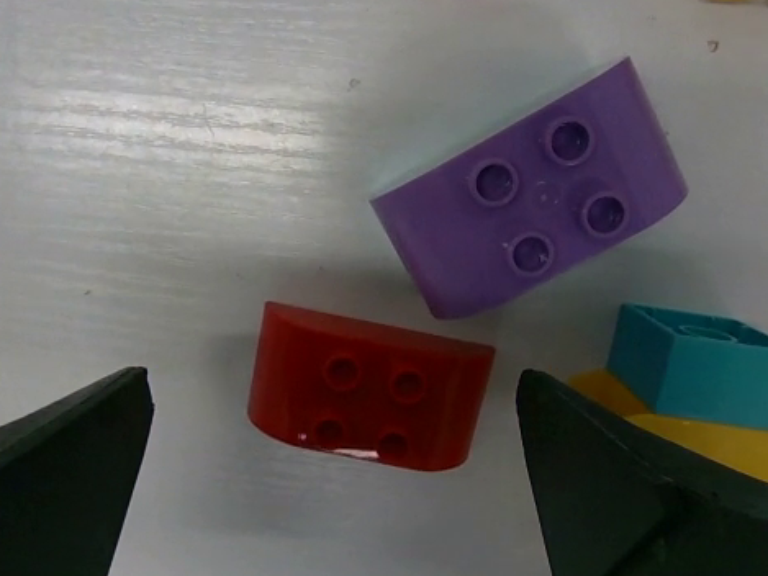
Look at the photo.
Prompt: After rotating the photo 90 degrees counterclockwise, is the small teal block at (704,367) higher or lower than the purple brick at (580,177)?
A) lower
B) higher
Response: B)

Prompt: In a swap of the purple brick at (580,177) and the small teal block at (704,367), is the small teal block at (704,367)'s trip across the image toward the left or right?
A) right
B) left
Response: B)

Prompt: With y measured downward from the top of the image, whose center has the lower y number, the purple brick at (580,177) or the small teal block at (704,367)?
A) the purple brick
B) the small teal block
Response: A)

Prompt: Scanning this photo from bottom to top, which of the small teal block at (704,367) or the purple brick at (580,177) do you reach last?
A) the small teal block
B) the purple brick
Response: B)

